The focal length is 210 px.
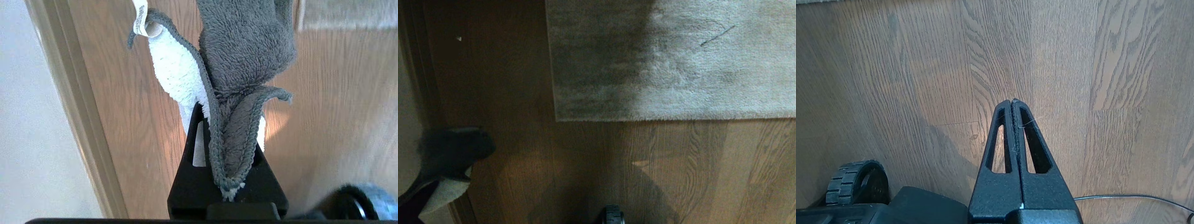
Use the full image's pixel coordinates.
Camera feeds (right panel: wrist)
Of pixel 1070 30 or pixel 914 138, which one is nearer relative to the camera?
pixel 1070 30

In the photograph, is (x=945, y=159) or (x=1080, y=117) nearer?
(x=1080, y=117)

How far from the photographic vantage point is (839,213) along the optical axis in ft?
1.160

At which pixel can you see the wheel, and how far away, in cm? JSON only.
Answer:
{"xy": [857, 183], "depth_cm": 43.1}

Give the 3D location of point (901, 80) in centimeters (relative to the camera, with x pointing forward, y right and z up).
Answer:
(44.5, -19.9, 6.6)

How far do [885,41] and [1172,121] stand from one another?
0.650 meters

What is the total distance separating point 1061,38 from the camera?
41.2cm

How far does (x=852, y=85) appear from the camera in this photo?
0.449 metres

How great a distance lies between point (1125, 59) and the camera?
428 mm

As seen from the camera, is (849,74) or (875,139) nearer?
(849,74)

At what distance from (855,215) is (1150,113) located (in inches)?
24.58

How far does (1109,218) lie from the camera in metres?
0.597

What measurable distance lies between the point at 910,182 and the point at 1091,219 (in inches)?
20.29

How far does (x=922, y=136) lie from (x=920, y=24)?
24.7 centimetres

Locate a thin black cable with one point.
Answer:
(1144, 196)

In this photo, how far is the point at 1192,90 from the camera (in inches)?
18.07

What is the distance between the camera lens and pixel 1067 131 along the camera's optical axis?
1.600 feet

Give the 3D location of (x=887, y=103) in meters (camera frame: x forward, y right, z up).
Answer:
(0.465, -0.239, 0.019)

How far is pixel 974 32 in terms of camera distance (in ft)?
1.340
